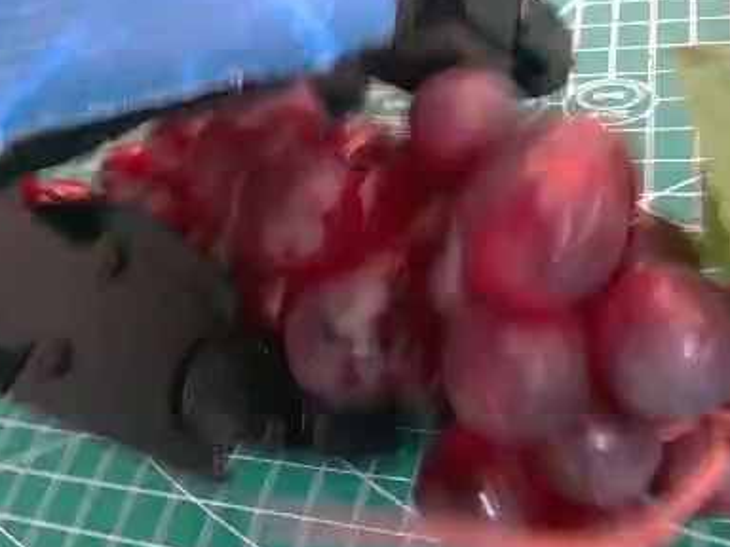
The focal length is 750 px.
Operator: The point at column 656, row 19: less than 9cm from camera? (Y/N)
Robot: N
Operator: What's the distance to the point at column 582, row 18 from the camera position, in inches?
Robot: Estimated at 7.8in.
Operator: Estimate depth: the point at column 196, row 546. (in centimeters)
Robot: The camera is 13.6cm from the point at column 196, row 546.
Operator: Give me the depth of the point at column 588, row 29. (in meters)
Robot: Around 0.194m.
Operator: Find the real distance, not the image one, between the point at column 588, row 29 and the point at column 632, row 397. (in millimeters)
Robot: Somewhere around 139mm.
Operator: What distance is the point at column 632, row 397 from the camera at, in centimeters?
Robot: It's 8.3cm away.
